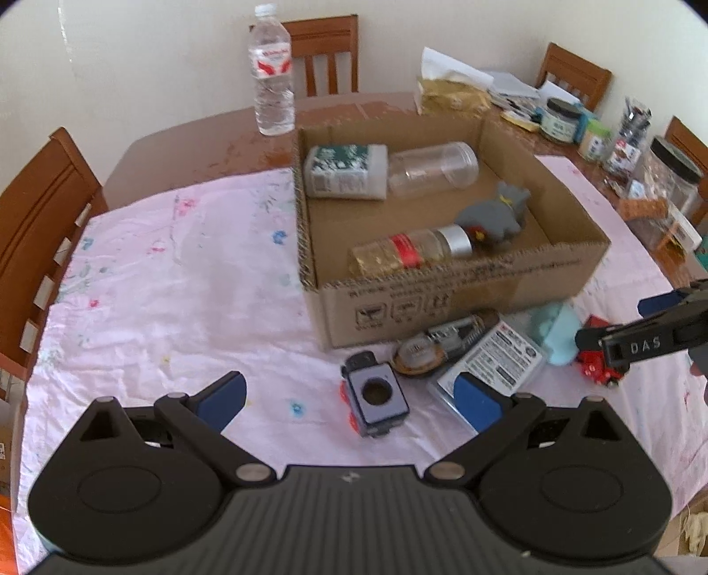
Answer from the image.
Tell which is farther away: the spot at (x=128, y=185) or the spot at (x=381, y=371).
the spot at (x=128, y=185)

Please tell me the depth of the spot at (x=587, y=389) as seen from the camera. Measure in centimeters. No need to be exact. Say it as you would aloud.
twenty-one centimetres

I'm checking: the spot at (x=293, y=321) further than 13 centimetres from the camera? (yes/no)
yes

